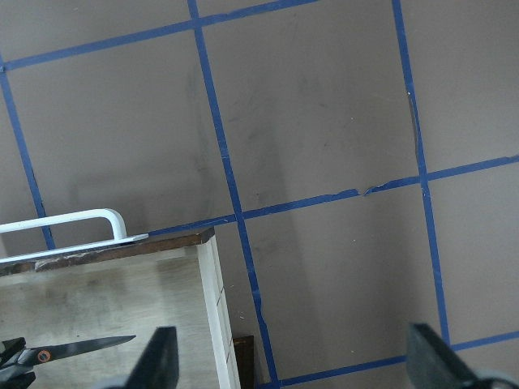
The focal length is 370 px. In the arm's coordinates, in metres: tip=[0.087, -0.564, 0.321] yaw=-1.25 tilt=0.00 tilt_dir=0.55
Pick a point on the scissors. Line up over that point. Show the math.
Scissors: pixel (19, 360)
Spot straight below the gripper: (271, 218)
Error right in the picture ≈ -0.227 m
Error up in the picture ≈ -0.097 m
Picture right, in the arm's axes = (cos(yaw), sin(yaw)) = (cos(-1.25), sin(-1.25)) = (0.315, -0.949)
Picture up, in the arm's axes = (-sin(yaw), cos(yaw)) = (0.949, 0.315)
Move = error right × picture right + error up × picture up = -0.227 × (0.315, -0.949) + (-0.097) × (0.949, 0.315) = (-0.164, 0.185) m
New position = tip + move = (0.087, -0.564) + (-0.164, 0.185) = (-0.077, -0.379) m
Length of the move = √((-0.164)² + 0.185²) = 0.247 m
Lined up to begin with (within 0.02 m)? 0.247 ≥ 0.02, so no
